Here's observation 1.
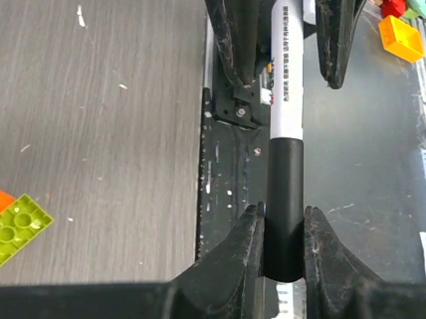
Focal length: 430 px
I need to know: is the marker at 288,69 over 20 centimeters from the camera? No.
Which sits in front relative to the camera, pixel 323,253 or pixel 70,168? Pixel 323,253.
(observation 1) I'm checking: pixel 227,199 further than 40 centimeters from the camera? Yes.
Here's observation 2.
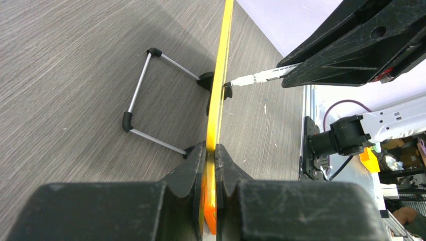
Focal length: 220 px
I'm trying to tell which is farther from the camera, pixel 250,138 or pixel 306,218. Pixel 250,138.
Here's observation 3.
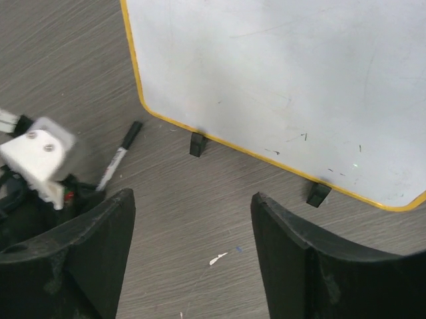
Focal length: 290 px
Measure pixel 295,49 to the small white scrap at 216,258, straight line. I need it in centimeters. 24.8 centimeters.
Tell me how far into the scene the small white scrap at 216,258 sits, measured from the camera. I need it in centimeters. 34.7 centimeters.
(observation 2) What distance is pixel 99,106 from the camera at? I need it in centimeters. 26.8 centimeters.
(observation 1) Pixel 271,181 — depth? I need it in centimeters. 12.6 centimeters.
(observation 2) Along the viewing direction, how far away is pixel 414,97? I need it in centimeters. 72.7 centimeters.
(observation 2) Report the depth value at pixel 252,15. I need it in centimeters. 66.6 centimeters.
